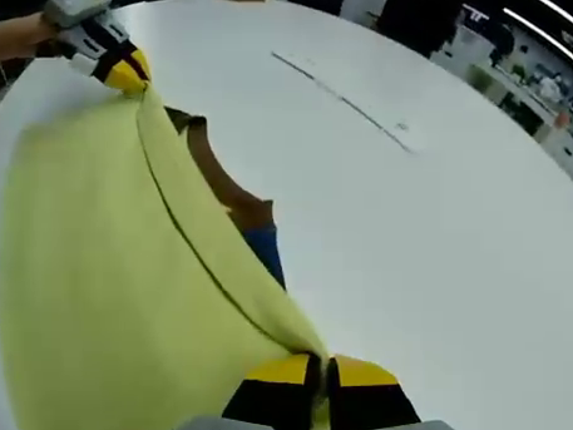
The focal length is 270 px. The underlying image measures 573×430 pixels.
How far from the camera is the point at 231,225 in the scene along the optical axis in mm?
147

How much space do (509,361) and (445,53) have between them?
2270 mm

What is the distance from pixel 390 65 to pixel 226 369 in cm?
59.5

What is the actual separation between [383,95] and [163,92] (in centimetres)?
29.4

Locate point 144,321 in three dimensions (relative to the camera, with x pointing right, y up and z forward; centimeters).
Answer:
(-7.1, -5.0, 11.0)

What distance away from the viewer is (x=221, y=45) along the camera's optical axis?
15.51 inches

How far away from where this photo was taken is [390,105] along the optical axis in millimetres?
323

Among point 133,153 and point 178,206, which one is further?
point 133,153

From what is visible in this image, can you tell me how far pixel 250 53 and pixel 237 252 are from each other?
0.374 m

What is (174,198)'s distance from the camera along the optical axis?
0.157 metres

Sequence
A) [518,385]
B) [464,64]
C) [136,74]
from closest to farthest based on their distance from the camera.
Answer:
[518,385] < [136,74] < [464,64]

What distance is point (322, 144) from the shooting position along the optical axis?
233 mm

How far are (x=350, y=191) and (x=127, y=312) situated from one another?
171 mm

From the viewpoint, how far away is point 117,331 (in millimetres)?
104

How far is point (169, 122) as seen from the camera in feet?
0.654

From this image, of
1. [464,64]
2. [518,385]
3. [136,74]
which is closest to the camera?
[518,385]

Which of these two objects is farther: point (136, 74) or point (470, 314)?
point (136, 74)

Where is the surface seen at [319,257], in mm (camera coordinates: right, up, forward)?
(20, -26, 158)

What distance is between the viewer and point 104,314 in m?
0.108

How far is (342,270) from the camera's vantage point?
0.155 meters

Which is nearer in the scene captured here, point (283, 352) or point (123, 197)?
point (283, 352)

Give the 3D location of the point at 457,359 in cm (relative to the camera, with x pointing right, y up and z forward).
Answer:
(10.5, -9.0, 12.3)

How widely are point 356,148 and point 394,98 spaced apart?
181 mm
